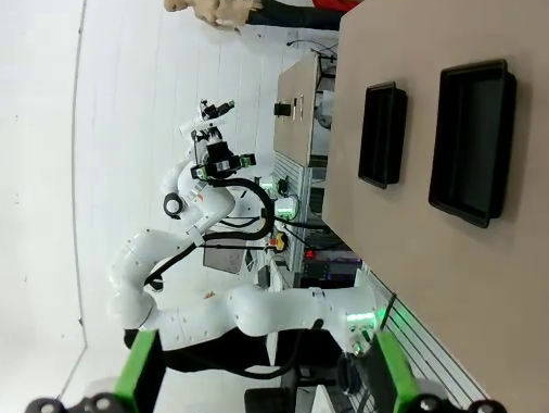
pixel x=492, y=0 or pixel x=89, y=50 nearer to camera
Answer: Pixel x=492, y=0
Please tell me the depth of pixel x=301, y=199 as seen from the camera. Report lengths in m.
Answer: Roughly 2.10 m
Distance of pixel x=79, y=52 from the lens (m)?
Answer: Roughly 3.11 m
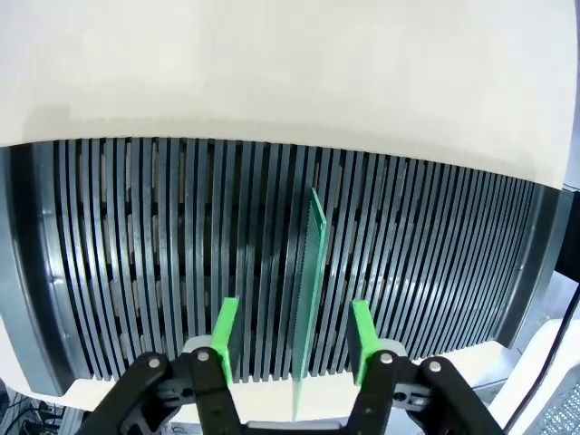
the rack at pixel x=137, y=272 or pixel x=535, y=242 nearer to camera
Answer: The rack at pixel x=137, y=272
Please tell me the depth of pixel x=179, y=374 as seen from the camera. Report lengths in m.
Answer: Roughly 0.09 m
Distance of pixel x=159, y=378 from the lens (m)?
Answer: Roughly 0.09 m
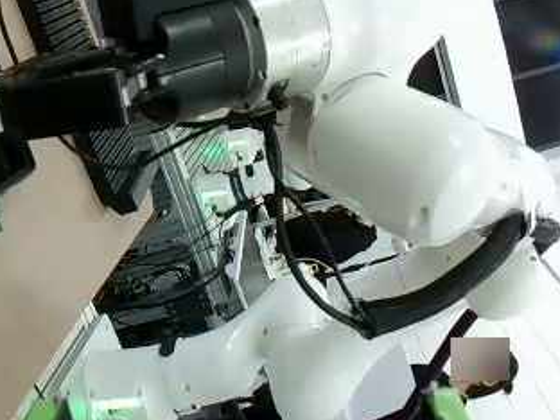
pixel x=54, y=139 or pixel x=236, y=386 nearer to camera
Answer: Pixel x=54, y=139
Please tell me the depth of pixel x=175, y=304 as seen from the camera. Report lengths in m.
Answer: Roughly 2.25 m
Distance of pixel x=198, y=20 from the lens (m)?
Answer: Roughly 0.33 m
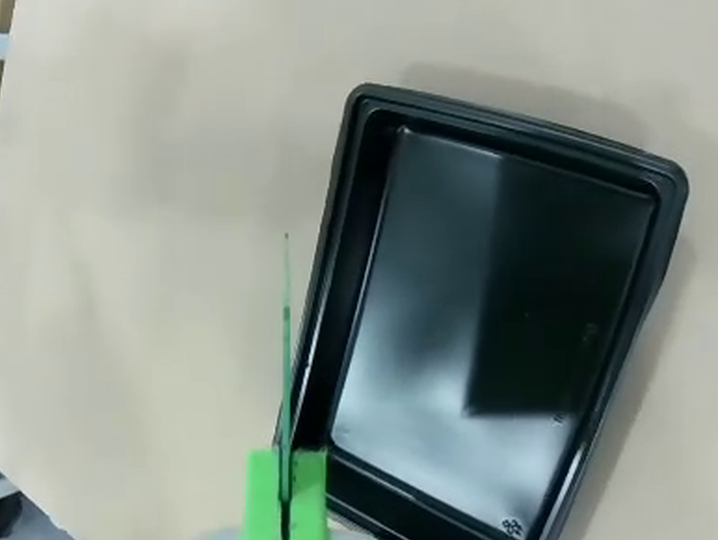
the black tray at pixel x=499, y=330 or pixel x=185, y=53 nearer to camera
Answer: The black tray at pixel x=499, y=330
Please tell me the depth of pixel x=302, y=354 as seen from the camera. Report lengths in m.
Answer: Roughly 0.29 m
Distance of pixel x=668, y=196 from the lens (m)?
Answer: Roughly 0.21 m
